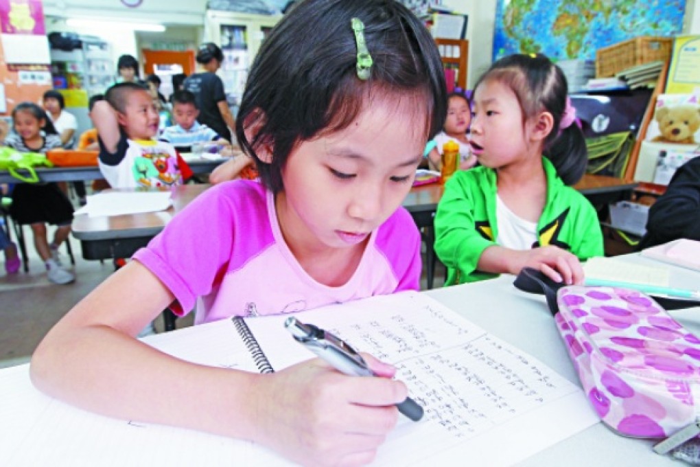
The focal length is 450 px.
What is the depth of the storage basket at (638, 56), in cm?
229.9
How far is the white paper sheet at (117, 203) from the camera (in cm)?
145.0
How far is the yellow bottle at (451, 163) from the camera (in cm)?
192.2
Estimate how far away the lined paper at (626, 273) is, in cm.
74.9
